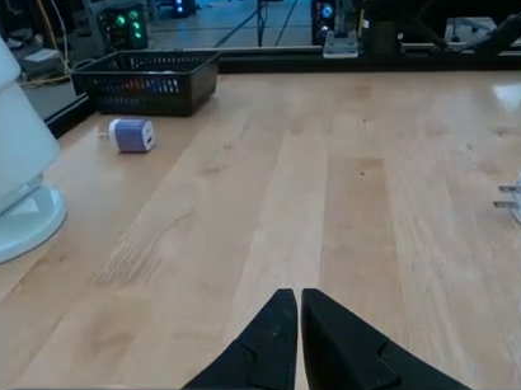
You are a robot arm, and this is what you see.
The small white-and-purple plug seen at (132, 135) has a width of 44mm.
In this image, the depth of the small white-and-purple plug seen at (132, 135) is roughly 391mm.
